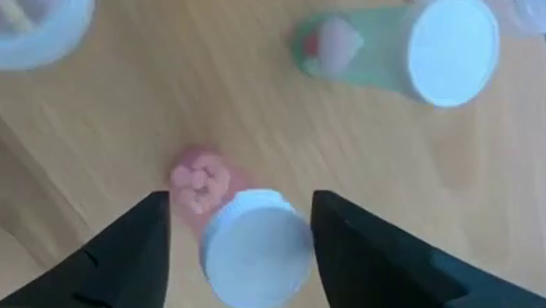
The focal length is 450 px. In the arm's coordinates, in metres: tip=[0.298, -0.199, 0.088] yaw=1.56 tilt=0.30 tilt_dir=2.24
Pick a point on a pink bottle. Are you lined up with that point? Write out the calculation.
Pink bottle: pixel (250, 229)
Where the gripper would land: (254, 218)
Error right in the picture: about -0.004 m
Error up in the picture: about 0.001 m
Picture right, in the arm's axes = (cos(yaw), sin(yaw)) = (cos(1.56), sin(1.56)) = (0.011, 1.000)
Picture up, in the arm's axes = (-sin(yaw), cos(yaw)) = (-1.000, 0.011)
Move = error right * picture right + error up * picture up = -0.004 * (0.011, 1.000) + 0.001 * (-1.000, 0.011) = (-0.001, -0.004) m
New position = tip + move = (0.298, -0.199) + (-0.001, -0.004) = (0.297, -0.203) m
Length of the move = sqrt((-0.001)^2 + (-0.004)^2) = 0.004 m
Lined up (within 0.02 m)? 0.004 < 0.02, so yes
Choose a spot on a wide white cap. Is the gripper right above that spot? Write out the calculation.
Wide white cap: pixel (453, 25)
Where the gripper would land: (254, 218)
Error right in the picture: about 0.043 m
Error up in the picture: about 0.045 m
Picture right, in the arm's axes = (cos(yaw), sin(yaw)) = (cos(1.56), sin(1.56)) = (0.011, 1.000)
Picture up, in the arm's axes = (-sin(yaw), cos(yaw)) = (-1.000, 0.011)
Move = error right * picture right + error up * picture up = 0.043 * (0.011, 1.000) + 0.045 * (-1.000, 0.011) = (-0.045, 0.043) m
New position = tip + move = (0.298, -0.199) + (-0.045, 0.043) = (0.253, -0.156) m
Length of the move = sqrt((-0.045)^2 + 0.043^2) = 0.062 m
Lined up (within 0.02 m)? 0.062 >= 0.02, so no
